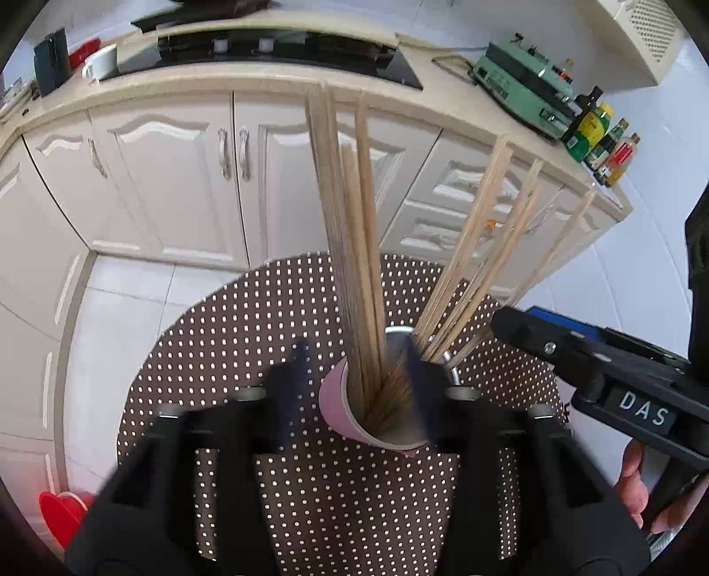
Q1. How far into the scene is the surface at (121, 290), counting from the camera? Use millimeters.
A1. 814 mm

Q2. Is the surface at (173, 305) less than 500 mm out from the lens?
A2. No

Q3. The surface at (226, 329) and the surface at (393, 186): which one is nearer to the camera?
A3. The surface at (226, 329)

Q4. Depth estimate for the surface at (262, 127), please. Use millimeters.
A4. 452 mm

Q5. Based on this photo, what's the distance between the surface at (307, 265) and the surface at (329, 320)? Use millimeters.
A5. 67 mm

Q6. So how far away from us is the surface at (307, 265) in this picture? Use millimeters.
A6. 301 mm

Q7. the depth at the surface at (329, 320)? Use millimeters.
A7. 277 mm

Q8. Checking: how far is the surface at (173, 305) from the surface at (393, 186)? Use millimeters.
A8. 882 mm

